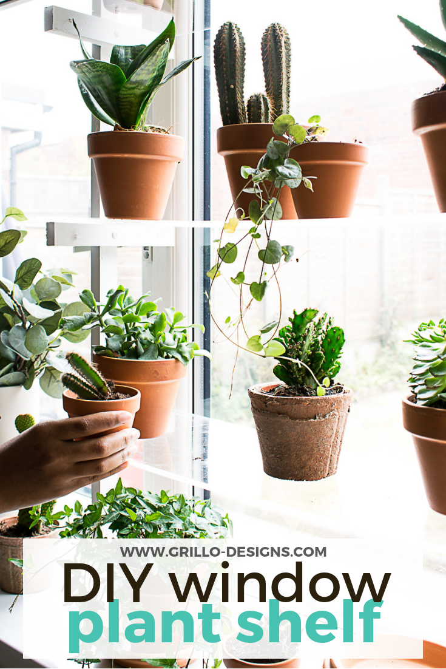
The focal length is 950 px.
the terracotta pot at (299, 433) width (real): 113 mm
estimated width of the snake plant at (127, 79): 159 mm
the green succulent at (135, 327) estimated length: 200 mm
